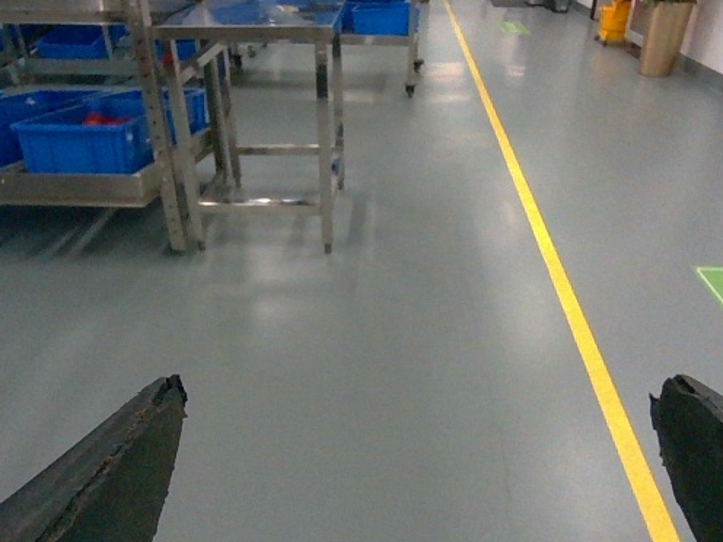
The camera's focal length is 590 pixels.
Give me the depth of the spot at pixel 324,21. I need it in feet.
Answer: ~5.9 feet
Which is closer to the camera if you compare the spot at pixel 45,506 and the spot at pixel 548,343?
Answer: The spot at pixel 45,506
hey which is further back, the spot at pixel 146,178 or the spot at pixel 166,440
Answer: The spot at pixel 146,178
